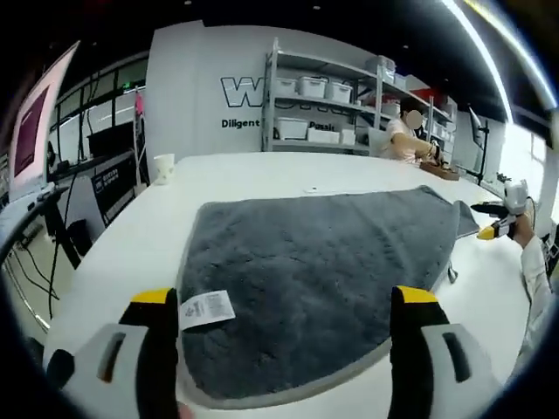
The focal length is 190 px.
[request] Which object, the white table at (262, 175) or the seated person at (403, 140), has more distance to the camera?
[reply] the seated person
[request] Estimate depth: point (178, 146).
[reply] approx. 208.4 centimeters
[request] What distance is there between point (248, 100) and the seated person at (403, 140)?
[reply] approx. 204.4 centimeters
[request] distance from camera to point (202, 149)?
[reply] approx. 231.4 centimeters
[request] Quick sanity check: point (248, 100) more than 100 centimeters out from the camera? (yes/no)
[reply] yes
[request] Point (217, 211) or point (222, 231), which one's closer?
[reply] point (222, 231)
